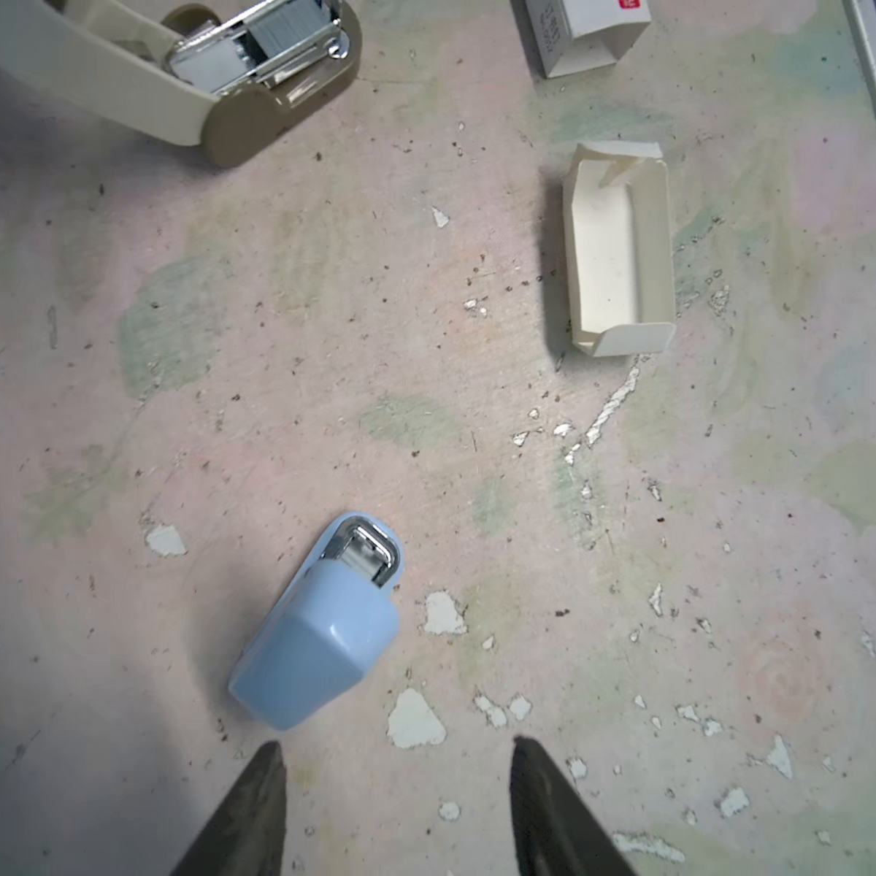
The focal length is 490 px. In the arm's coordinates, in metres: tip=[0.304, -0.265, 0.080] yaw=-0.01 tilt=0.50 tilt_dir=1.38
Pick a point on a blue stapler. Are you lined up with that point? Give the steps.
Blue stapler: pixel (328, 631)
Going straight down, the gripper lands at: (369, 642)
Gap right in the image ≈ -0.012 m
Gap up in the image ≈ 0.018 m
Image right, in the arm's axes = (cos(yaw), sin(yaw)) = (cos(-0.01), sin(-0.01)) = (1.000, -0.010)
Image up, in the arm's axes = (-sin(yaw), cos(yaw)) = (0.010, 1.000)
Move = gap right × image right + gap up × image up = -0.012 × (1.000, -0.010) + 0.018 × (0.010, 1.000) = (-0.012, 0.018) m
Goal = tip + move = (0.304, -0.265) + (-0.012, 0.018) = (0.292, -0.247) m
Length of the move = √((-0.012)² + 0.018²) = 0.022 m
Lined up (within 0.02 m)? 0.022 ≥ 0.02, so no
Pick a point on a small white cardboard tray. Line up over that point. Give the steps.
Small white cardboard tray: pixel (615, 184)
Going straight down, the gripper lands at: (369, 642)
Gap right in the image ≈ 0.089 m
Gap up in the image ≈ 0.152 m
Image right, in the arm's axes = (cos(yaw), sin(yaw)) = (cos(-0.01), sin(-0.01)) = (1.000, -0.010)
Image up, in the arm's axes = (-sin(yaw), cos(yaw)) = (0.010, 1.000)
Move = gap right × image right + gap up × image up = 0.089 × (1.000, -0.010) + 0.152 × (0.010, 1.000) = (0.091, 0.151) m
Goal = tip + move = (0.304, -0.265) + (0.091, 0.151) = (0.395, -0.114) m
Length of the move = √(0.091² + 0.151²) = 0.176 m
Lined up to begin with (within 0.02 m)? 0.176 ≥ 0.02, so no
